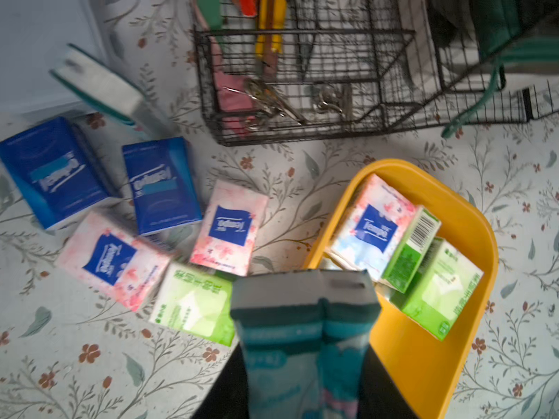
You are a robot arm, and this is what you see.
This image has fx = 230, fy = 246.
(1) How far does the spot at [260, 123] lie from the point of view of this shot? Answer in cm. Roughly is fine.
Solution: 24 centimeters
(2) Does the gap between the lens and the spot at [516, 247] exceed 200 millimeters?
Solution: yes
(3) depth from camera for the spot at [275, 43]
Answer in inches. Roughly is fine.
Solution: 9 inches
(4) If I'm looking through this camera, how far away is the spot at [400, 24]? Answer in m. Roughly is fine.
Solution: 0.26 meters
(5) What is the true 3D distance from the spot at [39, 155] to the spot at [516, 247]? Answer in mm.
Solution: 509 millimeters
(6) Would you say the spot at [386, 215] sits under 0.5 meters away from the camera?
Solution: yes
